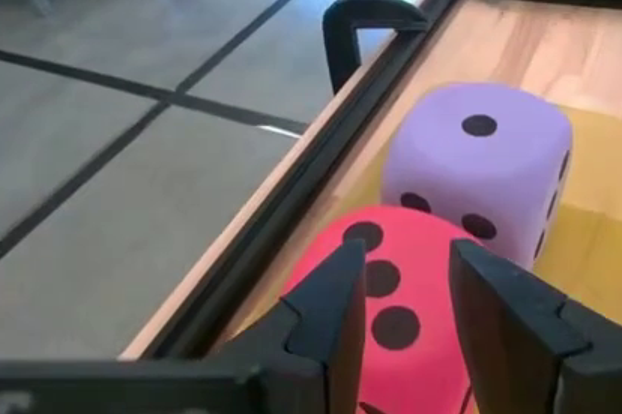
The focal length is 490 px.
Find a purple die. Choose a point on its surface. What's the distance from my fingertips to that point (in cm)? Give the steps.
Where the fingertips would meet: pixel (413, 257), depth ≈ 11.0 cm
Purple die: pixel (477, 165), depth ≈ 22.1 cm
Ahead = object depth − fingertip depth = 22.1 − 11.0 = 11.1 cm
Right of the fingertips ≈ 3.9 cm
Down from the fingertips ≈ -2.2 cm
Distance = √(ahead² + right² + down²) = √(11.1² + 3.9² + (-2.2)²) = 12.0 cm
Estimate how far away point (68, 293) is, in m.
1.379
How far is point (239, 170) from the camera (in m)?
1.654
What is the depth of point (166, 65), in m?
2.233
